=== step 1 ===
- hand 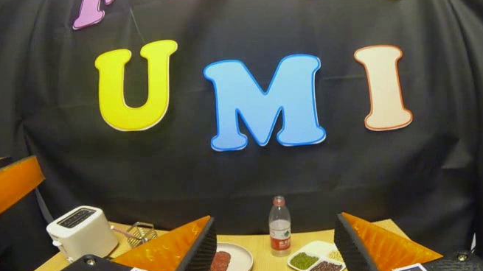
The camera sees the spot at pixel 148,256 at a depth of 9 cm.
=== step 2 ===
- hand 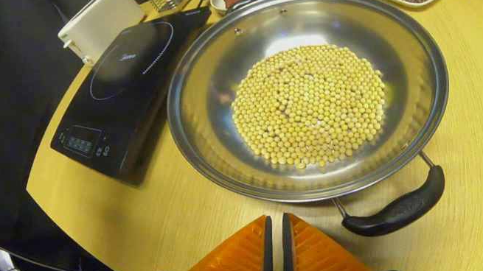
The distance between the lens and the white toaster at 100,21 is 43 cm.
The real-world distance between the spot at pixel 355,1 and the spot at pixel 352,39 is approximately 6 cm.
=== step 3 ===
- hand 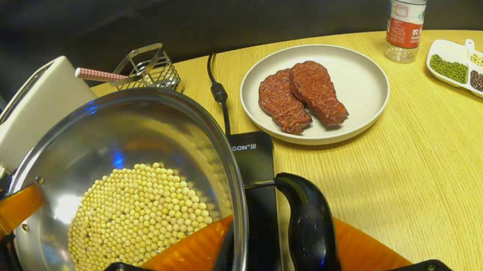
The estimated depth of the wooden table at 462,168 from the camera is 18 cm.
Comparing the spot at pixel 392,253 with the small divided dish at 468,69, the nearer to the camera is the spot at pixel 392,253.
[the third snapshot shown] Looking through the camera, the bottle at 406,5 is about 23 cm away.
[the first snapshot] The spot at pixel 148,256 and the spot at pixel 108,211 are 86 cm apart.
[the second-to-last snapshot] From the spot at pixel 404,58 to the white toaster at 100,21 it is 61 cm.
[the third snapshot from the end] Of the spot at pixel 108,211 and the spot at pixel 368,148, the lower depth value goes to the spot at pixel 368,148.
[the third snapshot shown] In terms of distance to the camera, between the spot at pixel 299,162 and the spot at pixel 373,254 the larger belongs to the spot at pixel 299,162.
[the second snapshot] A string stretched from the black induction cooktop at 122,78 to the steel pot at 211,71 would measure 17 cm.
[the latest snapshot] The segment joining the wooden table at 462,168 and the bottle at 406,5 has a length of 27 cm.
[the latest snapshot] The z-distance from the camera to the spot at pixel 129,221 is 18 cm.
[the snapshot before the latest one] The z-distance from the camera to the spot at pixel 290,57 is 27 cm.
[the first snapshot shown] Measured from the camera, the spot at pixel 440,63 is 54 cm away.
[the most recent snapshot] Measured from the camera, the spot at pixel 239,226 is 10 cm away.
